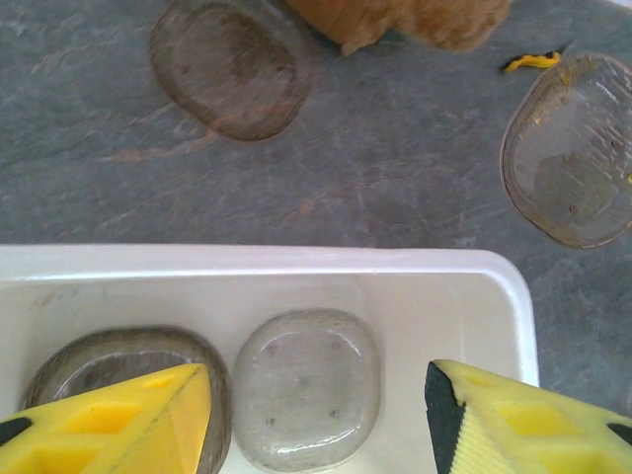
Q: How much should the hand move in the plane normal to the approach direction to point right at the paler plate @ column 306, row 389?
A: left: 0.009 metres, down: 0.217 metres
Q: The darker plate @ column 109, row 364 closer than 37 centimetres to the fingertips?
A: yes
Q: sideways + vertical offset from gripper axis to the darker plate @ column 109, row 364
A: left: 0.159 metres, down: 0.145 metres
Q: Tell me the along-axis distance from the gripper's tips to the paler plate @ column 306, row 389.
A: 0.199 metres
